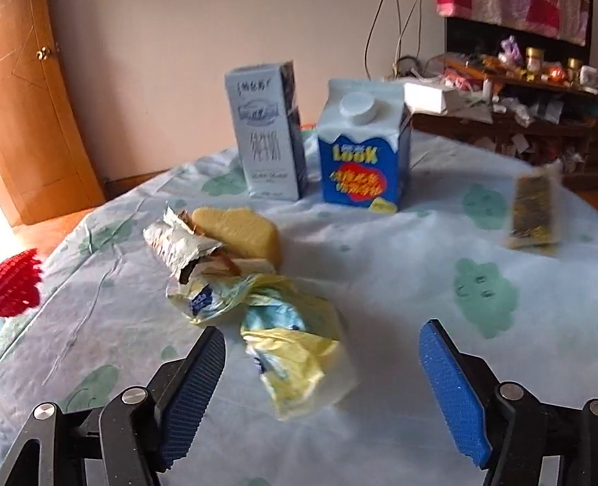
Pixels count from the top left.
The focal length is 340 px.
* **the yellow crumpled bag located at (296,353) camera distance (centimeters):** 14.3
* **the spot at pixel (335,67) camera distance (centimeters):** 143.9
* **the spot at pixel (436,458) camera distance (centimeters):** 12.5
